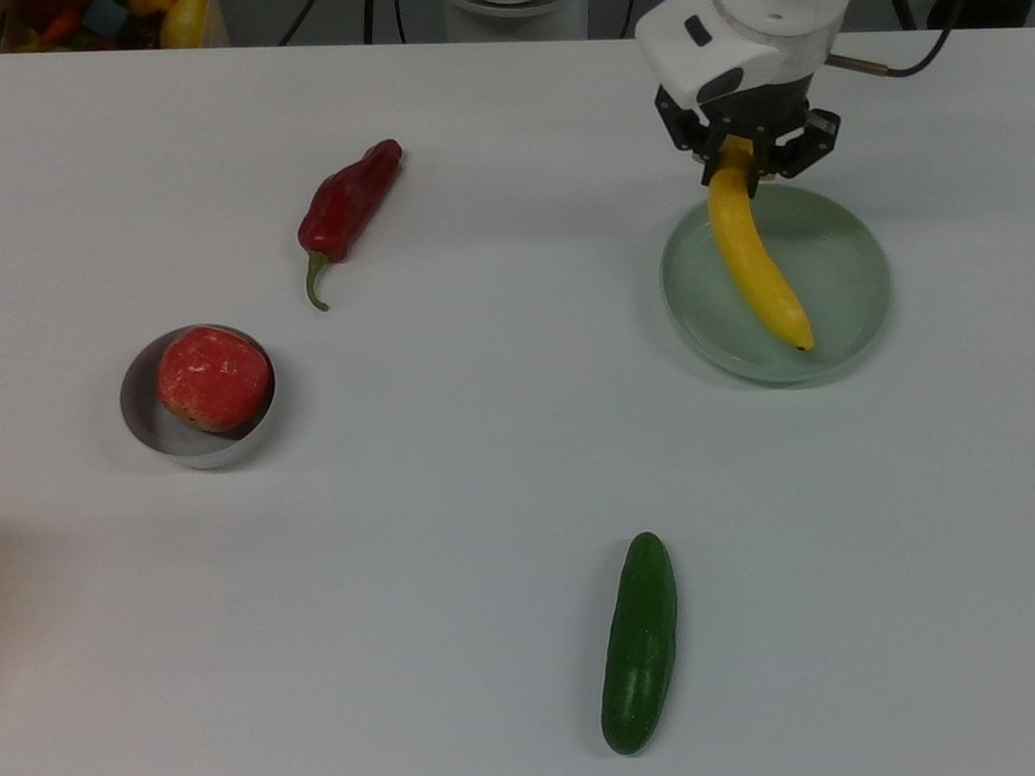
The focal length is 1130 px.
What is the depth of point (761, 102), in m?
0.763
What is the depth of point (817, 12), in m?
0.679
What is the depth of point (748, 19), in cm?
68.9
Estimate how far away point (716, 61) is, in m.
0.700
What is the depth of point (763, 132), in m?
0.818
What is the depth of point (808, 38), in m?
0.697
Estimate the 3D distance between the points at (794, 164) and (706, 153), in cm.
6.8
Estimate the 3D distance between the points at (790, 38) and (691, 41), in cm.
6.1
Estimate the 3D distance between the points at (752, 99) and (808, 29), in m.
0.080
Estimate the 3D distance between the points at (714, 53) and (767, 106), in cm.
7.9
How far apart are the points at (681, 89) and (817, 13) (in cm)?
9.2
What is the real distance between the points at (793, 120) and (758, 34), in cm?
12.5
